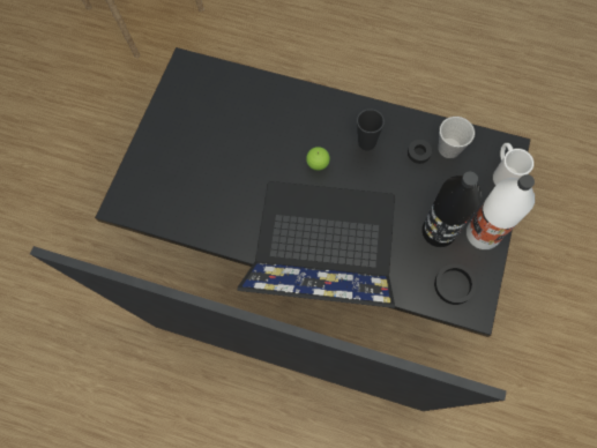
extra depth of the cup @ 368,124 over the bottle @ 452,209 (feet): 0.9
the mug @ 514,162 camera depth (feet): 4.5
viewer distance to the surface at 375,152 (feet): 4.7
